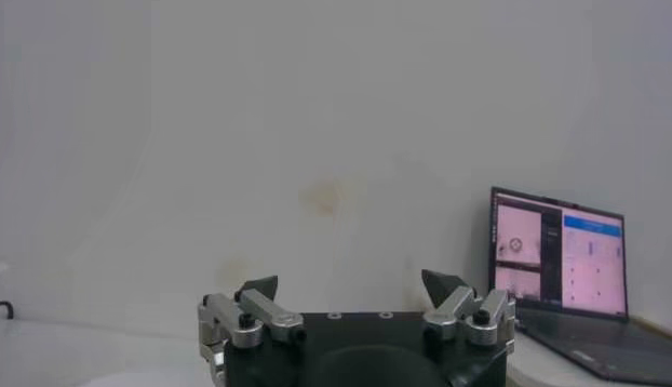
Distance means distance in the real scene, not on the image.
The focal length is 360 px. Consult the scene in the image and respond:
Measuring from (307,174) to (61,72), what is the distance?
488mm

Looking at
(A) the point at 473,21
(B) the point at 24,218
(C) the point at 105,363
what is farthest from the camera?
(A) the point at 473,21

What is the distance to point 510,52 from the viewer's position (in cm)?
78.3

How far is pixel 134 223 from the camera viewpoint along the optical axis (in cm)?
65.5

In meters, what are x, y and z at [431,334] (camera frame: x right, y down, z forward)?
(0.041, 0.061, 0.153)

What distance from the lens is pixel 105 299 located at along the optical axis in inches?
25.45

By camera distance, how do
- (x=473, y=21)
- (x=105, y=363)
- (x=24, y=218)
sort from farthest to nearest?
(x=473, y=21)
(x=24, y=218)
(x=105, y=363)

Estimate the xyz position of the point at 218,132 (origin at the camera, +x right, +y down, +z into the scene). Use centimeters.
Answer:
(-22.4, -11.6, 67.9)

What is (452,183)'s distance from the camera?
2.522 feet

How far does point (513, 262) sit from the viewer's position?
0.72m

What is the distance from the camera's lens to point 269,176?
69.7 cm

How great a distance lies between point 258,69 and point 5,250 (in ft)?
1.82

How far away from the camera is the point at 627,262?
2.835 ft

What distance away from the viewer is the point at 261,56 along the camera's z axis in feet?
2.26

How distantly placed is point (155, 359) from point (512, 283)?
2.211 feet

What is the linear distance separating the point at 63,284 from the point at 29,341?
102 millimetres

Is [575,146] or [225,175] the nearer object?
[225,175]

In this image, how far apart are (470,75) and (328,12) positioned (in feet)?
1.07

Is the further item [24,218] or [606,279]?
[606,279]

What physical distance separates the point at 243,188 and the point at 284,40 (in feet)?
0.98

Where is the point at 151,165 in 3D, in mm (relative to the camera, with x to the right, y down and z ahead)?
(-344, -51, 660)

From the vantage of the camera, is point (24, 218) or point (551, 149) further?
point (551, 149)

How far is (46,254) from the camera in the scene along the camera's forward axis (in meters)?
0.63
